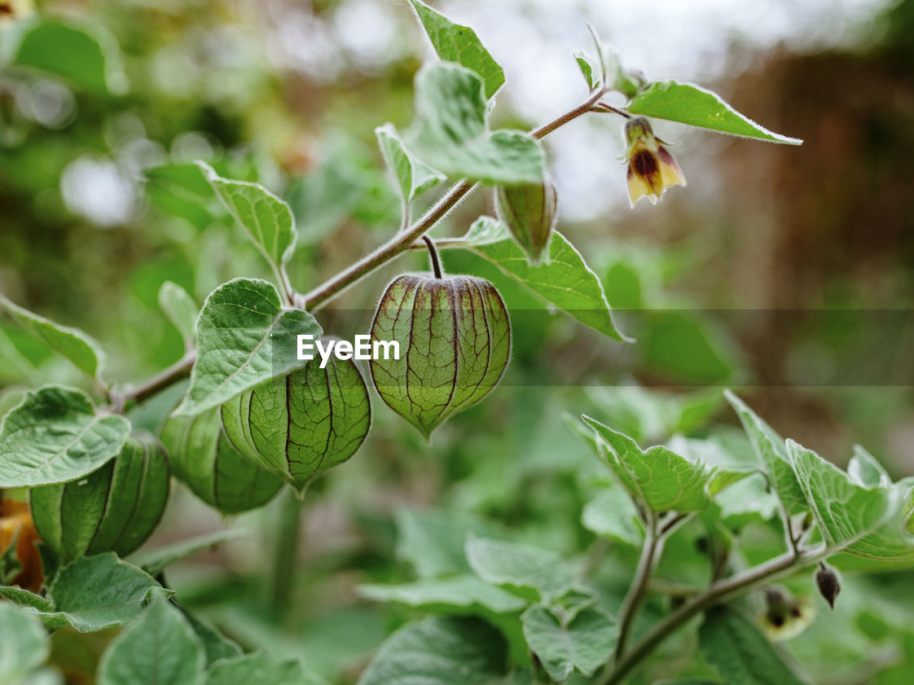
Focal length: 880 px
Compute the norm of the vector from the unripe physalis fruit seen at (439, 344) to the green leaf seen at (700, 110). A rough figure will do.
approximately 8 cm
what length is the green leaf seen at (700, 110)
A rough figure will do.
approximately 4 cm
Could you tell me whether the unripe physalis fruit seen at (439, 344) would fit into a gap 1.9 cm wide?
no
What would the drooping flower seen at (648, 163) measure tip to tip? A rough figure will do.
approximately 2 cm
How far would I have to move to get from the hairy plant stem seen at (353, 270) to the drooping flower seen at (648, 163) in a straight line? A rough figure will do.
approximately 8 cm
